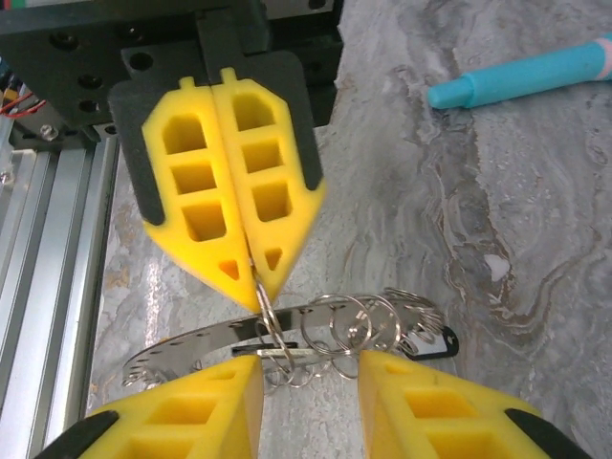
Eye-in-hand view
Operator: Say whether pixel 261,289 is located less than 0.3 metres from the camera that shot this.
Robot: yes
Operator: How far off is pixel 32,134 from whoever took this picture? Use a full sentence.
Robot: The camera sees pixel 32,134 at a depth of 0.320 metres.
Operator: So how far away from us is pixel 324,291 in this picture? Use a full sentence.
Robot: Relative to the camera, pixel 324,291 sits at a depth of 0.268 metres.
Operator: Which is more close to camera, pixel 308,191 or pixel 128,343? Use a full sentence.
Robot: Comparing how far pixel 308,191 and pixel 128,343 are from the camera, the nearer is pixel 308,191.
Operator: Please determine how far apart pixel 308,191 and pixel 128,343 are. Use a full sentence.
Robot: Pixel 308,191 and pixel 128,343 are 0.206 metres apart.
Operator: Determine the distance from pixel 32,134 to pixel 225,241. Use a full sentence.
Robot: A string stretched from pixel 32,134 to pixel 225,241 would measure 0.320 metres.
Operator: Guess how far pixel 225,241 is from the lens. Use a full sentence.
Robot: Along the camera's viewing axis, pixel 225,241 is 0.101 metres out.
